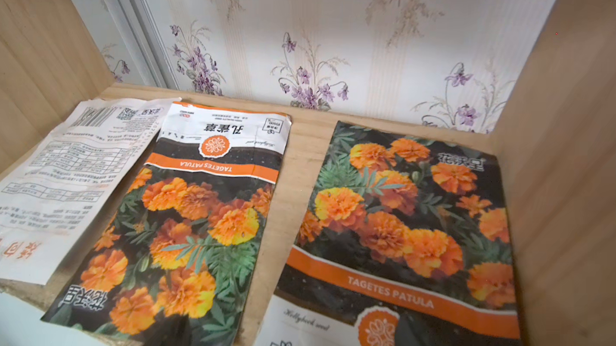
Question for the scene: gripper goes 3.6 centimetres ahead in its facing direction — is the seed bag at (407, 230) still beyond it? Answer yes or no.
Yes.
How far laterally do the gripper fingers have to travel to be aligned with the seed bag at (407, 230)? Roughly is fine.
Right: 7 centimetres.
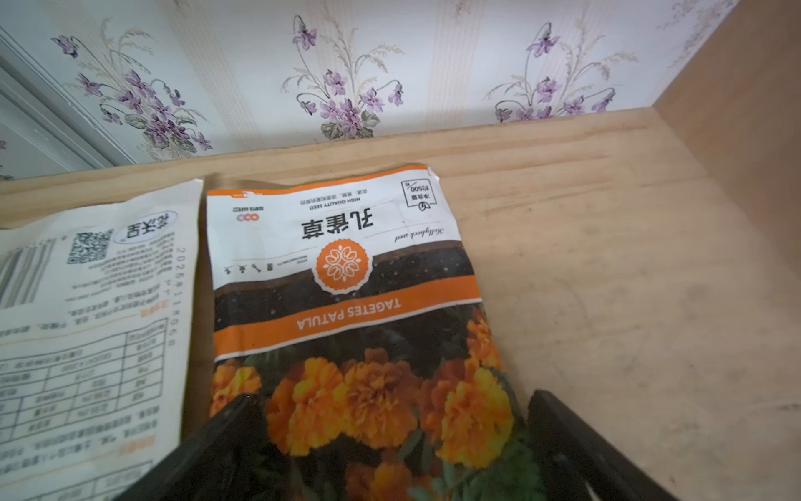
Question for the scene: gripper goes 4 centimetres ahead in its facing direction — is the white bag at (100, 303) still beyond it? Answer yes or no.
No.
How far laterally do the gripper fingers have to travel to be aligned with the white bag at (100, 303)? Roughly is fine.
Left: 12 centimetres.
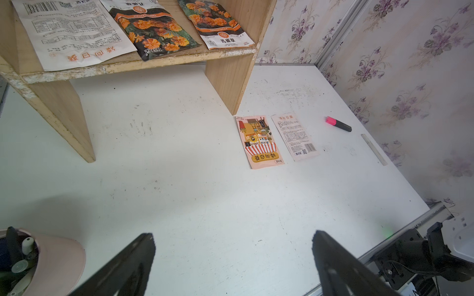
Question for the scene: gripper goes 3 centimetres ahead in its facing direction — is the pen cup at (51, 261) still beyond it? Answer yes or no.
Yes.
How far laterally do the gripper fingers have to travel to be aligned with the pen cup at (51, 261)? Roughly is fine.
Left: 23 centimetres.
